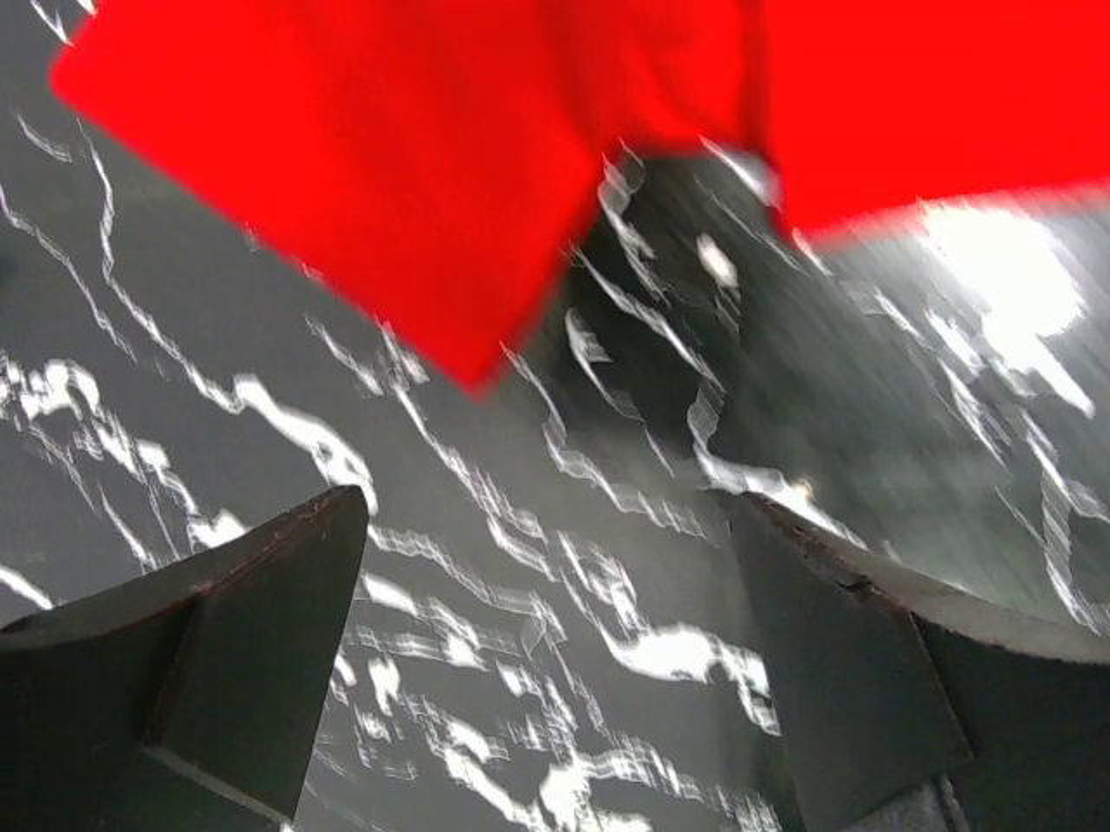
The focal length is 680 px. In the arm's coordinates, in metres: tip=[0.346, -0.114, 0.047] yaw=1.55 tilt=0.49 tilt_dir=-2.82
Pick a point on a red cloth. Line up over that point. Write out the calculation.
Red cloth: pixel (476, 148)
Where the gripper would land: (575, 438)
Gap right in the picture ≈ -0.024 m
Gap up in the picture ≈ 0.073 m
Picture right, in the arm's axes = (cos(yaw), sin(yaw)) = (cos(1.55), sin(1.55)) = (0.021, 1.000)
Picture up, in the arm's axes = (-sin(yaw), cos(yaw)) = (-1.000, 0.021)
Move = gap right * picture right + gap up * picture up = -0.024 * (0.021, 1.000) + 0.073 * (-1.000, 0.021) = (-0.074, -0.022) m
Target = tip + move = (0.346, -0.114) + (-0.074, -0.022) = (0.272, -0.136) m
Length of the move = sqrt((-0.074)^2 + (-0.022)^2) = 0.077 m
Lined up already (within 0.02 m)? 0.077 >= 0.02, so no
